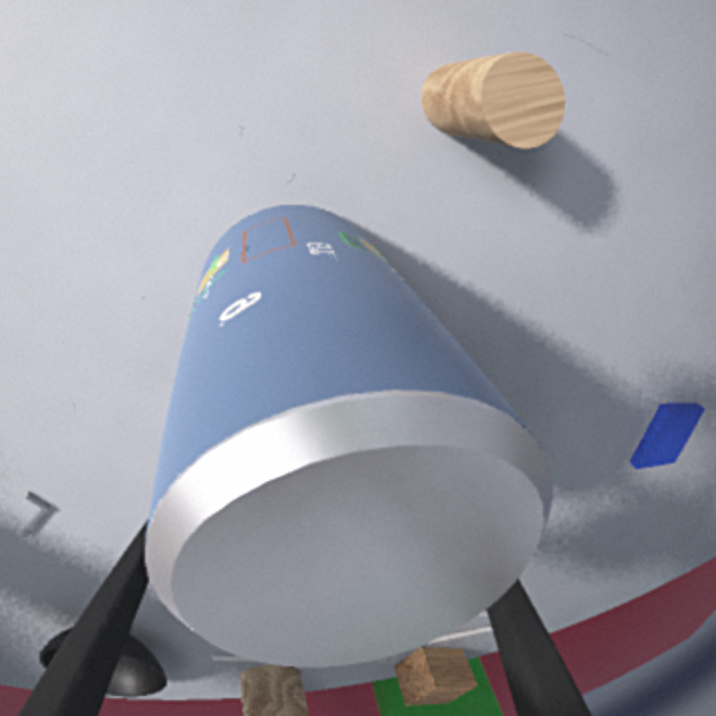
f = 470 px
How far in front of the end effector tip, along its axis, is the tile seen at (667, 434)? Give it in inches. Format: JSON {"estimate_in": 4.0}
The tile seen at (667, 434) is on the left or the right of the end effector? Format: JSON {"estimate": "right"}
How close are the fingertips to the cylinder seen at (496, 100), distance-wise? Give it in inches. Format: JSON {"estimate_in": 5.0}
What distance lies between the hex key and the tips of the gripper? Give it in inches. Format: JSON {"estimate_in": 6.3}
